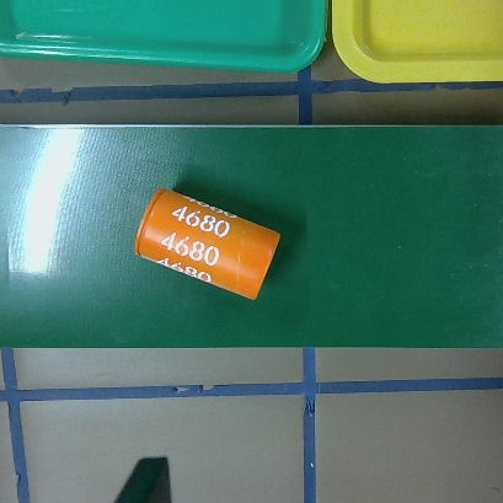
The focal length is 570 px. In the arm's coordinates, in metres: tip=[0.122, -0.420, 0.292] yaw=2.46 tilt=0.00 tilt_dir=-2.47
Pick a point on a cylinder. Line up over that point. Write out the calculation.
Cylinder: at (187, 235)
Spot straight below the gripper: (316, 310)
Offset right in the image ≈ -0.078 m
Offset up in the image ≈ 0.055 m
Image right, in the arm's axes = (cos(yaw), sin(yaw)) = (cos(2.46), sin(2.46)) = (-0.777, 0.630)
Image up, in the arm's axes = (-sin(yaw), cos(yaw)) = (-0.630, -0.777)
Move = offset right · image right + offset up · image up = -0.078 · (-0.777, 0.630) + 0.055 · (-0.630, -0.777) = (0.026, -0.092) m
New position = tip + move = (0.122, -0.420) + (0.026, -0.092) = (0.148, -0.512) m
Length of the move = √(0.026² + (-0.092)²) = 0.096 m
Already lined up (within 0.02 m)? 0.096 ≥ 0.02, so no
